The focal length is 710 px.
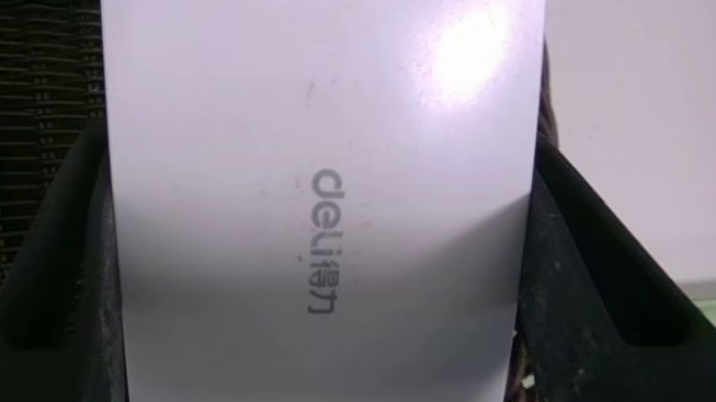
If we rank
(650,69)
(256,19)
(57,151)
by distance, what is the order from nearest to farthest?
(256,19) → (57,151) → (650,69)

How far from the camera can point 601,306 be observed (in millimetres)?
99

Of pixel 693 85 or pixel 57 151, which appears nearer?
pixel 57 151

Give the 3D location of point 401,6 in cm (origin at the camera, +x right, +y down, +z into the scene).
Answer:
(0.6, -2.8, 10.4)

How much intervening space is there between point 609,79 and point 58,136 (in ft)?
0.819

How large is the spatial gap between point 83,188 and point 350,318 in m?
0.047

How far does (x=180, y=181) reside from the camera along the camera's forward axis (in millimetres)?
106

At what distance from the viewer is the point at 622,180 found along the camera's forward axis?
0.338m

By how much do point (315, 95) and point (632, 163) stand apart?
0.269 meters

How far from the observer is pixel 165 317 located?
0.370 ft

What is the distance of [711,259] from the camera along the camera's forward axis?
34.0cm

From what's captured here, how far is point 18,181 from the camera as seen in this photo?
262mm

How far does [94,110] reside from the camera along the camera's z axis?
0.273 meters

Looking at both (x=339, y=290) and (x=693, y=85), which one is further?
(x=693, y=85)

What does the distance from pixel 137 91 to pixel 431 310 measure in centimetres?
5.8

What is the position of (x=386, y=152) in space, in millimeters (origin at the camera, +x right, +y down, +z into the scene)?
(4, -7, 109)

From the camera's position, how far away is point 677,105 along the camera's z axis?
0.353 m

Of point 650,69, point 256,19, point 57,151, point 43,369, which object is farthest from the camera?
point 650,69

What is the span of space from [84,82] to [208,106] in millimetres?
195

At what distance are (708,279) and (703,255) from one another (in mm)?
11

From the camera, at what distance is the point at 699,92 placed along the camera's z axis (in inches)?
14.06

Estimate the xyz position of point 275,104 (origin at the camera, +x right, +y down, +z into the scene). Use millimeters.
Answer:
(-13, -14, 105)
